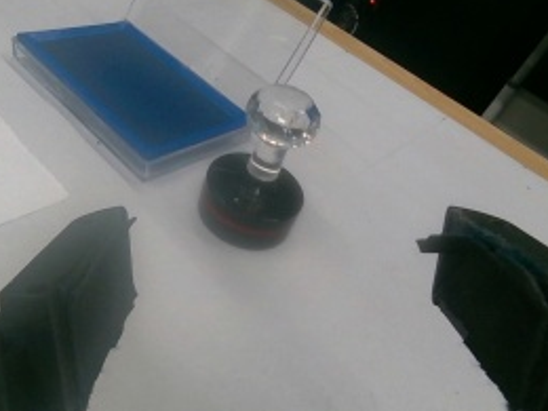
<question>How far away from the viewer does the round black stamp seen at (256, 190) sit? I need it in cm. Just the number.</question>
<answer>22.8</answer>
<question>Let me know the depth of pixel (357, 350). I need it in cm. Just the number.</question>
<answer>21.0</answer>
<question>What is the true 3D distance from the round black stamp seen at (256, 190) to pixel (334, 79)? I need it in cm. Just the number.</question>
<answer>22.3</answer>
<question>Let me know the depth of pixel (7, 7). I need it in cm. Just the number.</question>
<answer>32.8</answer>
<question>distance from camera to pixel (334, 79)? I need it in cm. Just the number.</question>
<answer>41.5</answer>
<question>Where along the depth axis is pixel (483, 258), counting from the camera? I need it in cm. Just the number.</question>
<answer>8.7</answer>
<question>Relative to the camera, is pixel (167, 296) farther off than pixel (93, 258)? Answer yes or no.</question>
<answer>yes</answer>
